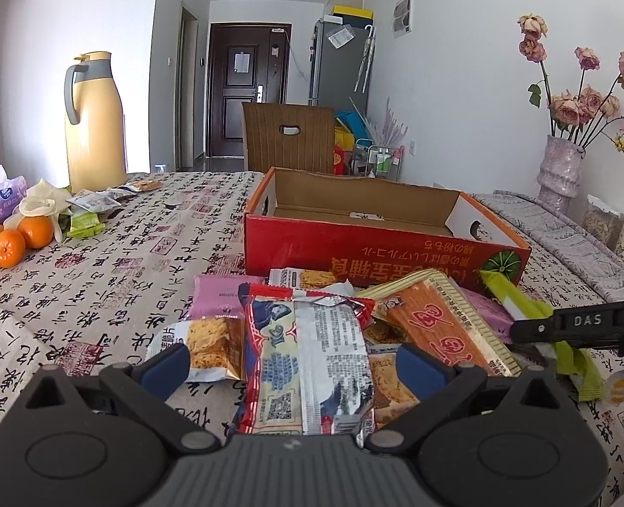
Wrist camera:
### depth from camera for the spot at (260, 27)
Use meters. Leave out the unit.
3.733

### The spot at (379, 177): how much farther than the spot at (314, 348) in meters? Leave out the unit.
1.901

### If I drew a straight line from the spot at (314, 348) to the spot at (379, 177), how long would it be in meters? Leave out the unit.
2.031

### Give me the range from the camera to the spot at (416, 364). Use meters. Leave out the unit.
0.118

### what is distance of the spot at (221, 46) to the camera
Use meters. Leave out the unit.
3.793

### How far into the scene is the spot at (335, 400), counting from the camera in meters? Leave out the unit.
0.156

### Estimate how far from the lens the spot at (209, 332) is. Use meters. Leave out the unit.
0.214

